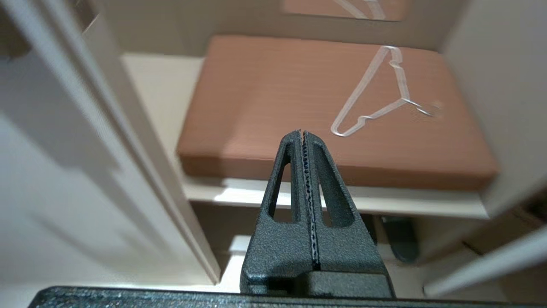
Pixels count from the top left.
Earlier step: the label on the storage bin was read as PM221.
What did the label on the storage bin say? PM221
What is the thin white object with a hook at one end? It is a clothes hanger.
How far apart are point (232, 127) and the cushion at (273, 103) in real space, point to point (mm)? 119 millimetres
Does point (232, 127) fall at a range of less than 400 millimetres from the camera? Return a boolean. False
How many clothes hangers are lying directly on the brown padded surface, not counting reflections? There is one.
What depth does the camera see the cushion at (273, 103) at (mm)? 657 millimetres
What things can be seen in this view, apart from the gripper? hanger, padded bench, mirror, dark shoe-like object
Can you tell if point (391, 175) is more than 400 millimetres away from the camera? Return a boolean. True
